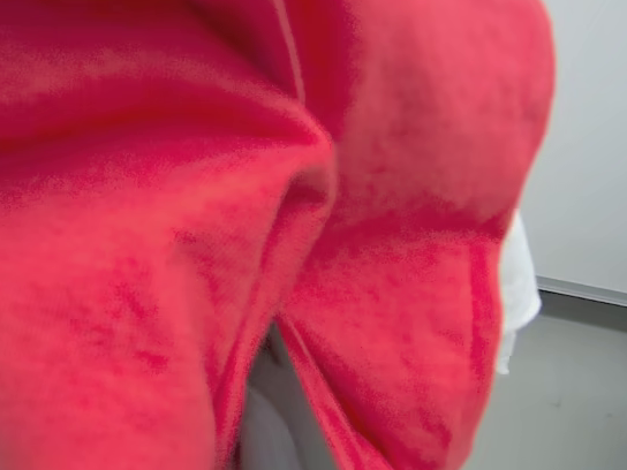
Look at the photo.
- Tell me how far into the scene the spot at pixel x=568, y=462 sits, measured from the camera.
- 24.8 inches
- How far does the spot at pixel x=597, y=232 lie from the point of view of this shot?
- 26.8 inches
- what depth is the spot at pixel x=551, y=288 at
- 29.1 inches
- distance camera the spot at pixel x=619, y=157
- 24.5 inches
